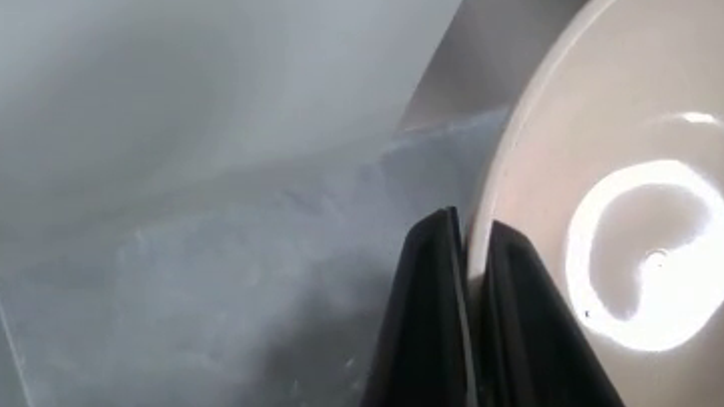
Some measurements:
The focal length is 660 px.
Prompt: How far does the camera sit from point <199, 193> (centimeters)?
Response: about 64.6 cm

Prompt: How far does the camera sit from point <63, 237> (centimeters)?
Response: about 62.7 cm

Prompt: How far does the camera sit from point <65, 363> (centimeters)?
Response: about 75.1 cm

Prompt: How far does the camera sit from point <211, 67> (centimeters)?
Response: about 38.7 cm

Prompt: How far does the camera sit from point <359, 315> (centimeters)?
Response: about 81.0 cm

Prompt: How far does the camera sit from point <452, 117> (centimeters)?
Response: about 77.8 cm

